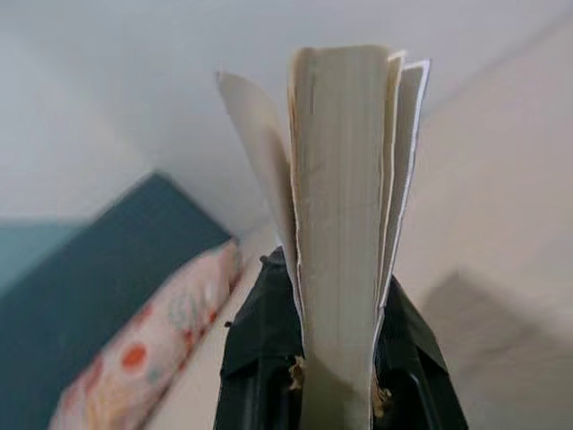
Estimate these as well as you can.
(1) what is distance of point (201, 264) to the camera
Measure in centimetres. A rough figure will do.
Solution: 91
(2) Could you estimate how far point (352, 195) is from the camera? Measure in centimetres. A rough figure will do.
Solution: 7
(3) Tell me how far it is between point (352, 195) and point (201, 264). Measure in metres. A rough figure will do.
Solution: 0.89
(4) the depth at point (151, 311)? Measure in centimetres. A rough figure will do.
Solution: 85
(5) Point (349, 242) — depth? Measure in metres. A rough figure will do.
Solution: 0.07
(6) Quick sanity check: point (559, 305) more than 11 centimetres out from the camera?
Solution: yes
